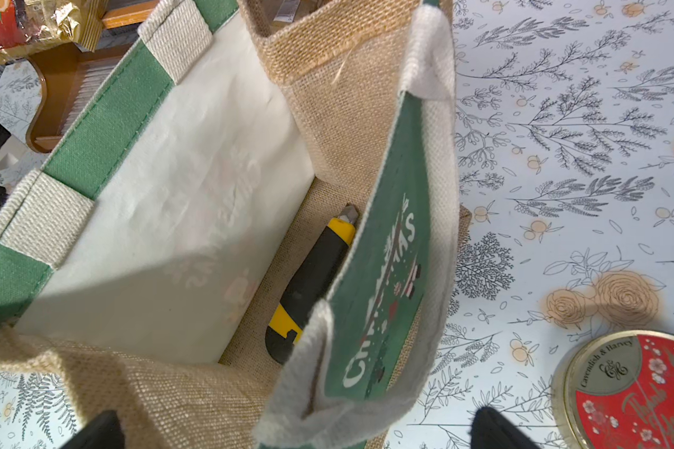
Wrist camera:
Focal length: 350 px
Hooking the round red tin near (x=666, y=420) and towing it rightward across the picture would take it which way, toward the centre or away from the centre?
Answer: Away from the centre.
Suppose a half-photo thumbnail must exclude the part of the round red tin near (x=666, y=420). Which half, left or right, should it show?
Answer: Left.
